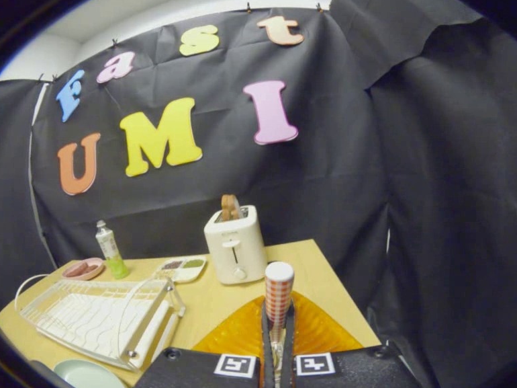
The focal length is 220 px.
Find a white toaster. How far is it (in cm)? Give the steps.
Location: (234, 240)
Edge pixels: (209, 252), (261, 239)
Span in the image = √((261 − 209)² + (252 − 239)²) = 54 px
Physical span ≈ 12.5 cm
Depth = focal length × physical span / span in the image = 220 × 12.5 / 54 = 50.9 cm
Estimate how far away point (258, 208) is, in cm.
82.1
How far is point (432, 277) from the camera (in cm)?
54.6
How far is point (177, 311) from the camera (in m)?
0.371
